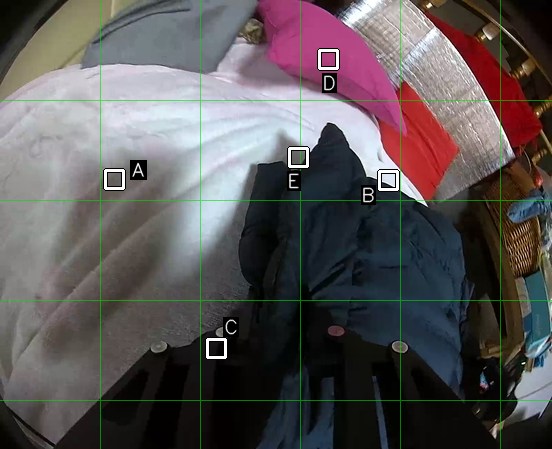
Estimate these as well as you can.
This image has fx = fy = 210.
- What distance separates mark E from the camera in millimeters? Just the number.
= 251
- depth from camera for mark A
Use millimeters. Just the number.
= 117
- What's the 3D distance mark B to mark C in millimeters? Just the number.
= 502
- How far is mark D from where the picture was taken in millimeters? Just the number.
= 241
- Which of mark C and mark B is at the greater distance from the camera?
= mark B
